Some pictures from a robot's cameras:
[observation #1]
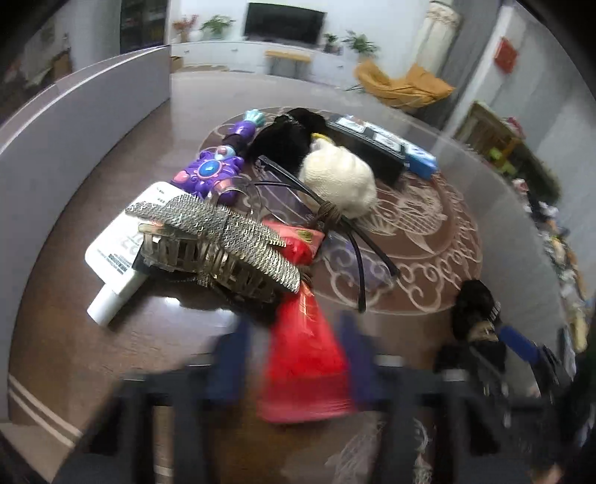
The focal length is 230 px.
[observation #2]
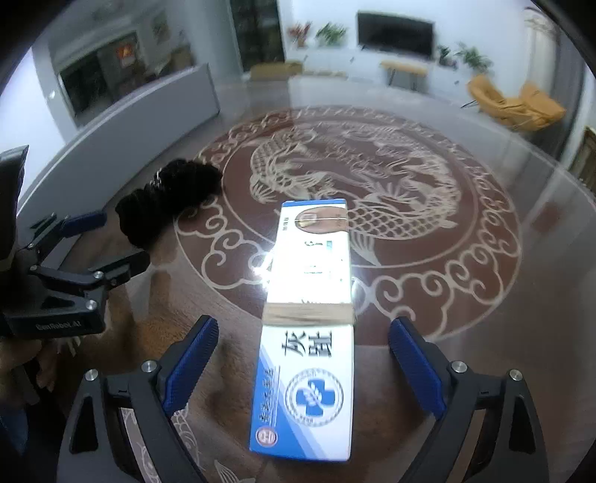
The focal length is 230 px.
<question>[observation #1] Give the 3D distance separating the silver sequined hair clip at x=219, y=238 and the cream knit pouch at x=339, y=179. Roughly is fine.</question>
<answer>4 inches</answer>
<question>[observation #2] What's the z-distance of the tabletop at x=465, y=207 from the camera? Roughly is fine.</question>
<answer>8 inches</answer>
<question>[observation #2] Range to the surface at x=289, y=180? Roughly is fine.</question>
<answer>9 inches</answer>
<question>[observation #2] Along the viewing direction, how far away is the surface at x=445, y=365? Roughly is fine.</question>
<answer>3 inches</answer>
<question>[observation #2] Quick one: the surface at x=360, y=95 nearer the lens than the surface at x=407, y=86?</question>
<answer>Yes</answer>
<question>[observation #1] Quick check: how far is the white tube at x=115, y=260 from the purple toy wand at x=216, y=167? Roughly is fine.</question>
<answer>4 inches</answer>
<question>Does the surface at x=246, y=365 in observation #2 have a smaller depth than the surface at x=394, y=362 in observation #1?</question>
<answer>No</answer>
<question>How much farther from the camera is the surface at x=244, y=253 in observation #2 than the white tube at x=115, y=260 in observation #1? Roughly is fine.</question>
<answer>3 inches</answer>
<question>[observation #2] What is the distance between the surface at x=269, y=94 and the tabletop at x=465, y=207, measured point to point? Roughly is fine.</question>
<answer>19 inches</answer>
